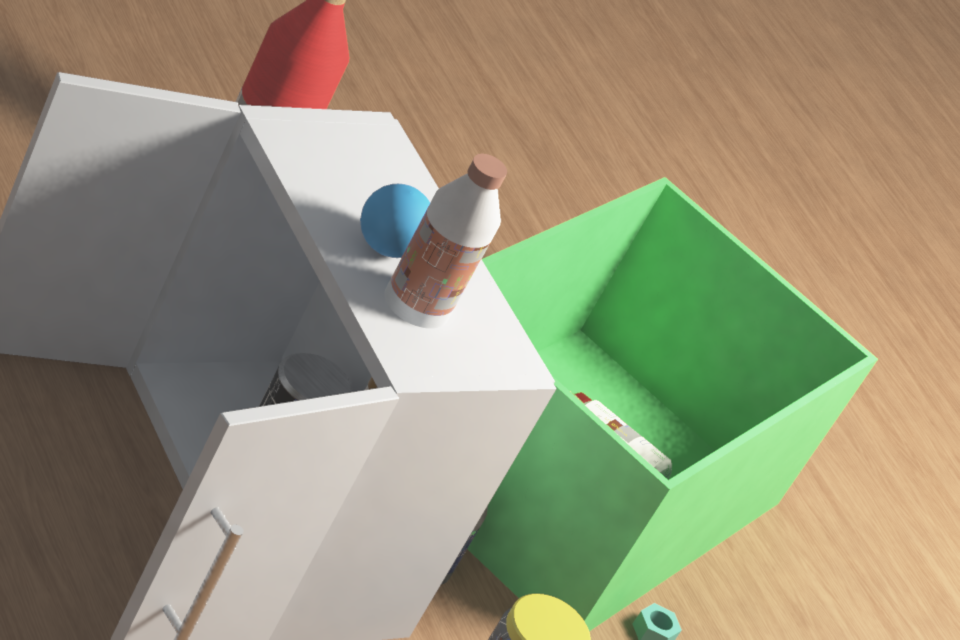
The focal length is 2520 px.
estimated 3D distance, the ball at <392, 218> to the nut at <656, 624>	0.57 metres
the ball at <392, 218> z distance from camera	2.14 metres
distance from the spot at <176, 358> to the bottle at <447, 245>	0.47 metres
